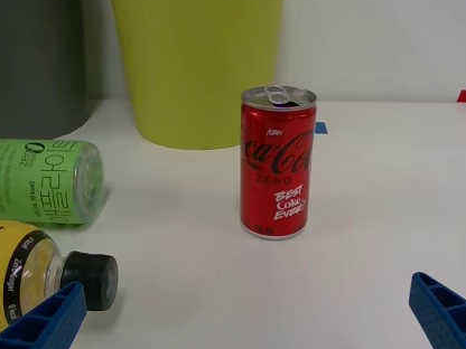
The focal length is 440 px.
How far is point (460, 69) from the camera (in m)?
0.61
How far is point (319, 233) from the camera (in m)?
0.34
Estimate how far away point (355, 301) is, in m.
0.27
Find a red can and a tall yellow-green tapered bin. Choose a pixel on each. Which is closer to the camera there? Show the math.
Red can: pixel (277, 141), depth ~ 28.7 cm
Tall yellow-green tapered bin: pixel (194, 11), depth ~ 39.8 cm
Compare the depths: 28.7 < 39.8
Closer to the camera: red can
